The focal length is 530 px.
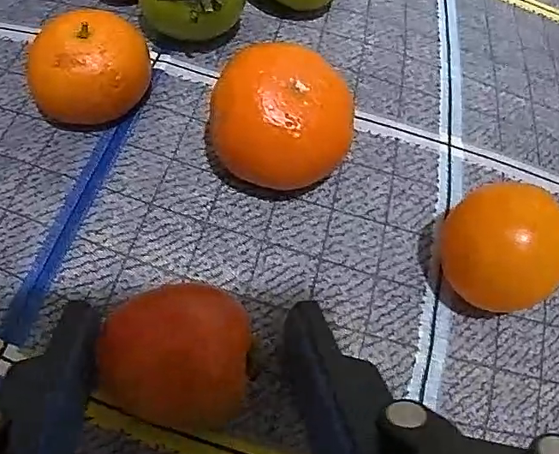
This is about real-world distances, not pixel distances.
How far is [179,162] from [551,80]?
15.9cm

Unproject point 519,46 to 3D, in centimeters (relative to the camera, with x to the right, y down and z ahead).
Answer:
(10.8, -7.5, 20.4)

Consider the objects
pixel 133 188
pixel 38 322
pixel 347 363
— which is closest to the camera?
pixel 347 363

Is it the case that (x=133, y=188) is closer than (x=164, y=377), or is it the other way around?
(x=164, y=377)

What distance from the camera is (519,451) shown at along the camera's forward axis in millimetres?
77

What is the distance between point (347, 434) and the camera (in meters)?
0.079

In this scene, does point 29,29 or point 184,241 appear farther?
point 29,29

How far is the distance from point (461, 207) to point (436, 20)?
0.362 ft

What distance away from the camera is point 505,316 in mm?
141

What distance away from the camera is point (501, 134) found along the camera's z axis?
17.5 cm

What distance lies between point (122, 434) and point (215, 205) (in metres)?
0.067

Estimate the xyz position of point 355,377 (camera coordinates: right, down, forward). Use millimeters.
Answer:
(14, 27, 93)

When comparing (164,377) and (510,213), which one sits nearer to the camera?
(164,377)

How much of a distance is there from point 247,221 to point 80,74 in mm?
62

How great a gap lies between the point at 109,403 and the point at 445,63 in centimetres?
16.5

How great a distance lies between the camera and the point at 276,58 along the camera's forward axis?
0.132 meters

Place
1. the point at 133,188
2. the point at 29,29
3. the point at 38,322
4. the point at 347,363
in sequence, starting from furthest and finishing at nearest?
the point at 29,29, the point at 133,188, the point at 38,322, the point at 347,363

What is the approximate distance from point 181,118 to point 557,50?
0.174 m

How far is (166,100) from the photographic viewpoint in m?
0.161

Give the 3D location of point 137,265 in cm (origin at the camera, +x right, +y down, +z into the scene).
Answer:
(-3.7, 1.0, 13.3)

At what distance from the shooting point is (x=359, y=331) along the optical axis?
0.437ft

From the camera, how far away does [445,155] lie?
0.545 feet

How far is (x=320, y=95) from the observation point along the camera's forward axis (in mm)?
131
